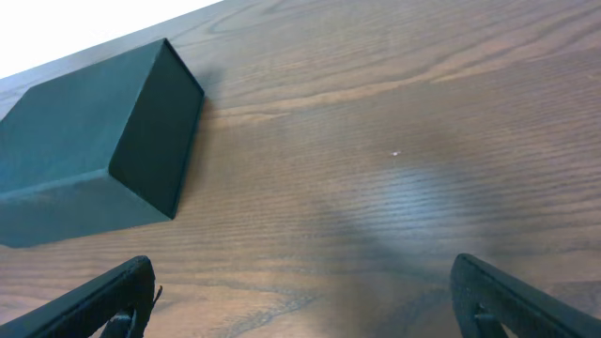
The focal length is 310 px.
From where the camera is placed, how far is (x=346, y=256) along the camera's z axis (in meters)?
0.211

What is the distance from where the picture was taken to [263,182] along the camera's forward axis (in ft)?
0.899

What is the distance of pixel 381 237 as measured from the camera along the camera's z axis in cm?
21.1

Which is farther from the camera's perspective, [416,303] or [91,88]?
[91,88]

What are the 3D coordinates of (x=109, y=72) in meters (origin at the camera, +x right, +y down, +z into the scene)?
(-0.199, -0.100, 0.319)

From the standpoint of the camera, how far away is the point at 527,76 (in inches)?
9.80

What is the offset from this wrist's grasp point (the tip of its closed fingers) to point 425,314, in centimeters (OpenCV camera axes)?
(7.5, 5.1, 8.1)

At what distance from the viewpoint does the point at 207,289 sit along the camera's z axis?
23.0cm

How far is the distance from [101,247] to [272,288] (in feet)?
0.618

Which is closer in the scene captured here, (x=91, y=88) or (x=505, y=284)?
(x=505, y=284)

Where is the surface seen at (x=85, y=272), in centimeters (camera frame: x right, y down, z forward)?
(-19.6, 9.7, 27.9)

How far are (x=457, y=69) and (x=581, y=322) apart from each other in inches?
10.48

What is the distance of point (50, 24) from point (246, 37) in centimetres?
49.4

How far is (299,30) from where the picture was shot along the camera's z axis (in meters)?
0.409

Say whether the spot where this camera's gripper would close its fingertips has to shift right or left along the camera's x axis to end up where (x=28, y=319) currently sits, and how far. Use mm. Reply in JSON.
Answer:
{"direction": "left", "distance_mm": 54}

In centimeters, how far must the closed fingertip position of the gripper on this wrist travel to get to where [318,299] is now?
11.8

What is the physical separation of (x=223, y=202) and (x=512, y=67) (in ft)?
0.915

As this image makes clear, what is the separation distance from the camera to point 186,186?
0.994ft

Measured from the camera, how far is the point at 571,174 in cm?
19.4

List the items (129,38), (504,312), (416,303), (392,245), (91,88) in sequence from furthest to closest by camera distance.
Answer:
1. (129,38)
2. (91,88)
3. (392,245)
4. (416,303)
5. (504,312)

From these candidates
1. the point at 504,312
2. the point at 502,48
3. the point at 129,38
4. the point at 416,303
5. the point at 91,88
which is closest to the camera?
the point at 504,312

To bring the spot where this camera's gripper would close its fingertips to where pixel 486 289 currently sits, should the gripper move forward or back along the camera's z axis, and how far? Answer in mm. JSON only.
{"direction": "back", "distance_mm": 19}

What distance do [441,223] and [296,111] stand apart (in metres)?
0.177

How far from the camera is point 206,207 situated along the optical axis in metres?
0.278

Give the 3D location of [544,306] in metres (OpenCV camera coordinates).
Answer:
(0.053, 0.030, 0.065)

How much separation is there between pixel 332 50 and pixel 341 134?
13.4 cm

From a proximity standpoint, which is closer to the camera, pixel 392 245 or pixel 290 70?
pixel 392 245
